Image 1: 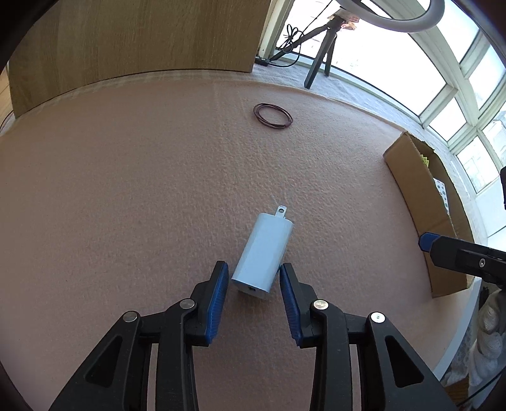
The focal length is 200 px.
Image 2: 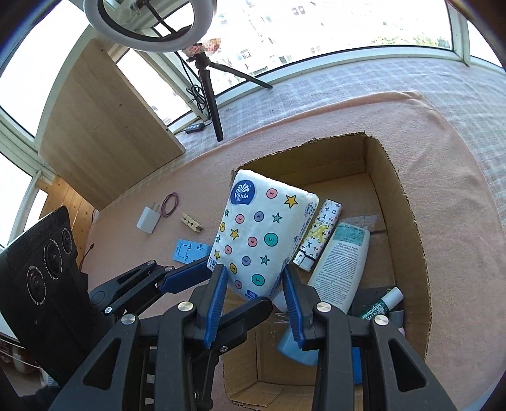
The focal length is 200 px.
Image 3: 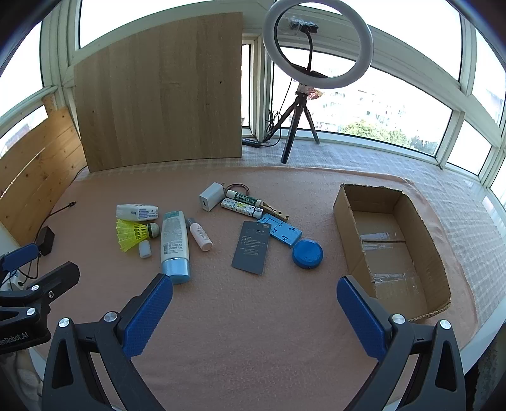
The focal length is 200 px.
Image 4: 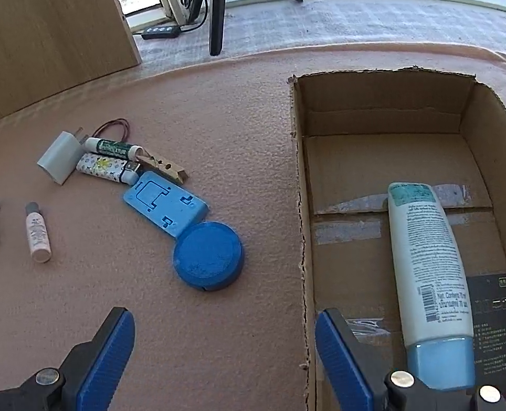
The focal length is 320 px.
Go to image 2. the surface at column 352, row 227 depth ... 0.182 metres
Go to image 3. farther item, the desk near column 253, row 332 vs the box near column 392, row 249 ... the box
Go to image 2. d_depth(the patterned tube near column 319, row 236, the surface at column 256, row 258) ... 0.087 metres
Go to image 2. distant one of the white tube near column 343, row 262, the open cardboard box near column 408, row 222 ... the white tube
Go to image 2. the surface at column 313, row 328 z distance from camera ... 0.069 metres
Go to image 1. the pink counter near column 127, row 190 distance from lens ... 0.139 metres
